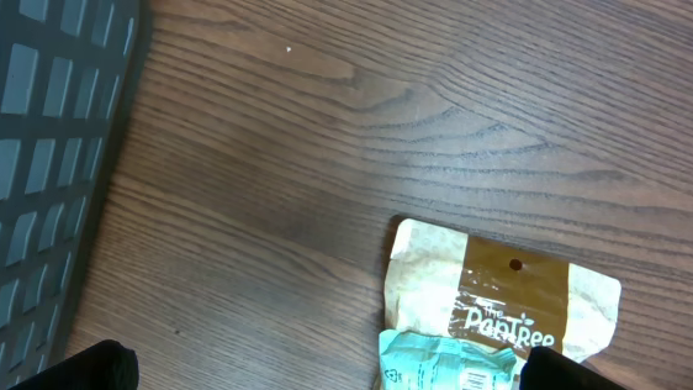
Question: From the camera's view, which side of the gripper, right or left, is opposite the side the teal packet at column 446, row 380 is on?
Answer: left

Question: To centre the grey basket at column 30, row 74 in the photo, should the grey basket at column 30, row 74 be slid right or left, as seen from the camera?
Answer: right

